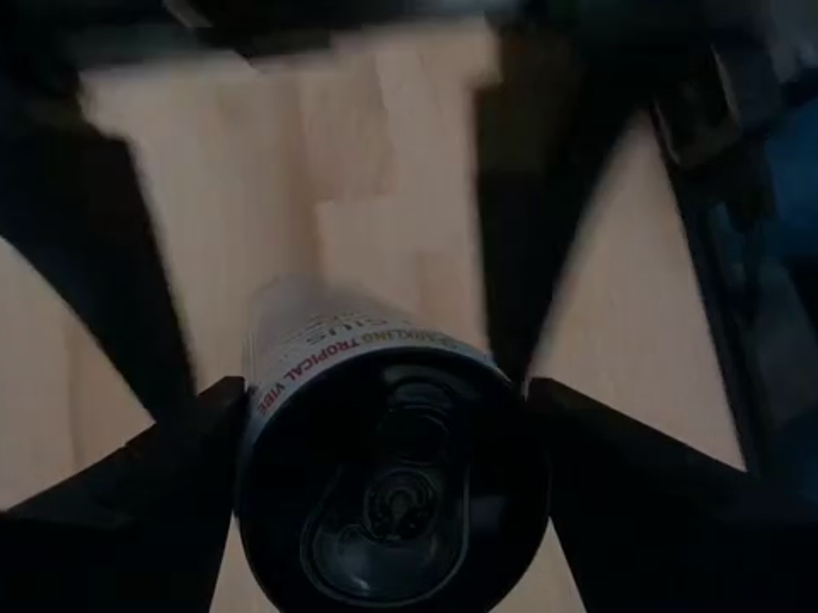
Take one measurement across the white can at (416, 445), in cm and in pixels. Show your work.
Physical size ≈ 5.1 cm
Opposite edges: (239, 445), (534, 445)
Apparent size = 534 − 239 = 295 px
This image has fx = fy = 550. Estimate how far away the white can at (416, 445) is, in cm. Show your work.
Distance from the camera = focal length × physical size / apparent size = 550 × 5.1 / 295 = 9.5 cm
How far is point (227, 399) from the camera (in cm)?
9.4
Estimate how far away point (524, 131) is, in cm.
10.3
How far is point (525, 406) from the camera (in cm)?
9.6
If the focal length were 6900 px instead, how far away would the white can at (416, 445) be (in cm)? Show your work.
Distance from the camera = focal length × physical size / apparent size = 6900 × 5.1 / 295 = 119.3 cm
